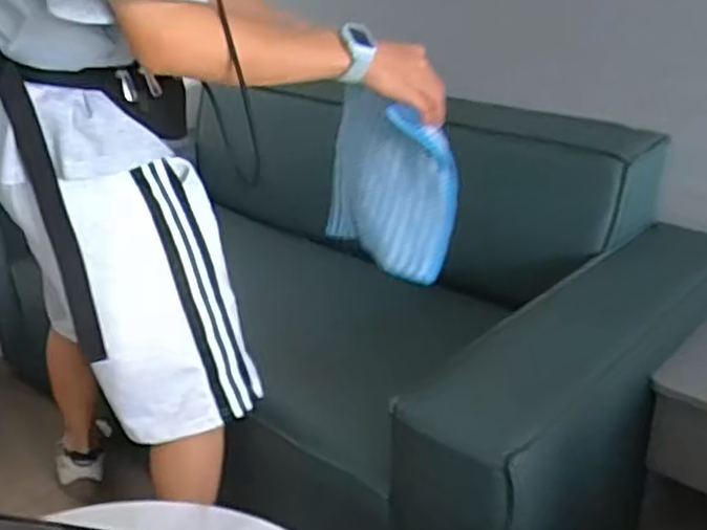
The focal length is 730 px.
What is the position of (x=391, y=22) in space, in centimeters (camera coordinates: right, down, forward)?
(8.3, -52.3, 157.2)

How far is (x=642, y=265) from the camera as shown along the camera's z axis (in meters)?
1.164

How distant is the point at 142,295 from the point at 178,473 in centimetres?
31.5

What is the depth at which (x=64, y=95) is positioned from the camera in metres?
0.827

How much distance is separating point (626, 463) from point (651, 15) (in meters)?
0.767

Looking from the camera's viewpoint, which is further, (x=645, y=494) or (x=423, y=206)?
(x=645, y=494)

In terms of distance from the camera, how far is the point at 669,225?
132.1 centimetres

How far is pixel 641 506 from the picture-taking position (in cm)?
114.3

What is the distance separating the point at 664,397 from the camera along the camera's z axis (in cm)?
107.0

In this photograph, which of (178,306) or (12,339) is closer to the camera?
(178,306)

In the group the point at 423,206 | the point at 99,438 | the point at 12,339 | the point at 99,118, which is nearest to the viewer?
the point at 99,118

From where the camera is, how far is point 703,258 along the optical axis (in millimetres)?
1211

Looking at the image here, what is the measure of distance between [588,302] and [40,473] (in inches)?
47.19

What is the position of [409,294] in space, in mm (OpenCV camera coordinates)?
(112, 59, 1452)

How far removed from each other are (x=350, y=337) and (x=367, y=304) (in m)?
0.079

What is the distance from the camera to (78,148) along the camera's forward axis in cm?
83.8

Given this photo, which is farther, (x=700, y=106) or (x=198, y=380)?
(x=700, y=106)

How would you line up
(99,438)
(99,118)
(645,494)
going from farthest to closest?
(99,438) > (645,494) > (99,118)

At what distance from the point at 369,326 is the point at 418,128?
688mm

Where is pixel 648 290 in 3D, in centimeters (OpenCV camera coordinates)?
(45.3, 3.9, 112.0)

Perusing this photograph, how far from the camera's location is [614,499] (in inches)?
45.66

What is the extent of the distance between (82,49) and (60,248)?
0.244 meters

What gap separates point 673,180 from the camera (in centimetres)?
133.3
